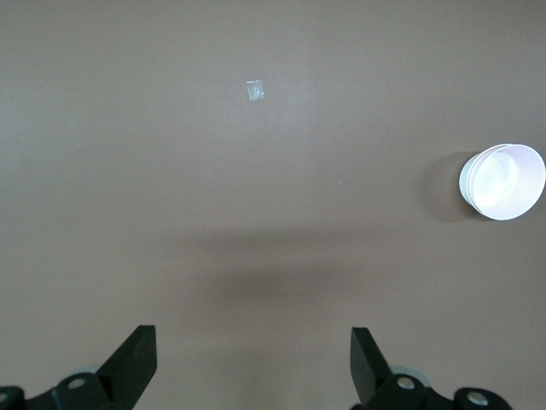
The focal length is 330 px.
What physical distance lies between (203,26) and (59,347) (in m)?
0.63

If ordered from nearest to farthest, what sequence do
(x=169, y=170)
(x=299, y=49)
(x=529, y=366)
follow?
(x=299, y=49) → (x=169, y=170) → (x=529, y=366)

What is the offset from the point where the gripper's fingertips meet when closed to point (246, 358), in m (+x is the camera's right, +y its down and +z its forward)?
(-0.044, 0.220, 0.457)

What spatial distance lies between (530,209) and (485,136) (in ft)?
0.51

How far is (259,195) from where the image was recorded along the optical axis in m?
0.57

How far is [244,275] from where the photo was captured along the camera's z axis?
0.59m

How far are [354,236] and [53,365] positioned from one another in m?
0.62

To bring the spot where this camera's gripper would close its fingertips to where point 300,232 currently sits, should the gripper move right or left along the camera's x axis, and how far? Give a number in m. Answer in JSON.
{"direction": "right", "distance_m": 0.054}

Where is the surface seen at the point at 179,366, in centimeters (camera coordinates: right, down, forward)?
(-18.3, 30.1, 62.6)

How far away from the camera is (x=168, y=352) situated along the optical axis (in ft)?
2.03

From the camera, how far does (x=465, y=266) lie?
588 mm

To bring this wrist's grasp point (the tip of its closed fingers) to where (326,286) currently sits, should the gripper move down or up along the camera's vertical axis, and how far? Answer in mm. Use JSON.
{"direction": "down", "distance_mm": 78}

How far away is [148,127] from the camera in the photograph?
55.0 centimetres

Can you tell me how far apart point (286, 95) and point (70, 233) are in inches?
17.61

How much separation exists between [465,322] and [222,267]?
1.504 ft

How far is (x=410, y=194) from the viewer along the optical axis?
1.859 feet

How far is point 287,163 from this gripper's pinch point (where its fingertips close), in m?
0.42

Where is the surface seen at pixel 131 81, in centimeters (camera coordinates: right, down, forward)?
(-23.5, -20.8, 53.7)

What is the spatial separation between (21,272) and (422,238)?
72.3 centimetres

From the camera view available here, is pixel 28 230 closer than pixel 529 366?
Yes

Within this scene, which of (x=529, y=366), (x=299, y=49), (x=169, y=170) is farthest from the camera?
(x=529, y=366)

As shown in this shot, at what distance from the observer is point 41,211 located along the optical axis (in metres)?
0.57

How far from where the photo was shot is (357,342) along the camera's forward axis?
0.444 ft

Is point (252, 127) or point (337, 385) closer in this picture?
point (252, 127)

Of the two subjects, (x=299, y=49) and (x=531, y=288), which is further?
(x=531, y=288)

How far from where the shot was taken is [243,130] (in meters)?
0.55

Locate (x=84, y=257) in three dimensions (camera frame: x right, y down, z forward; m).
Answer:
(-0.343, 0.088, 0.589)
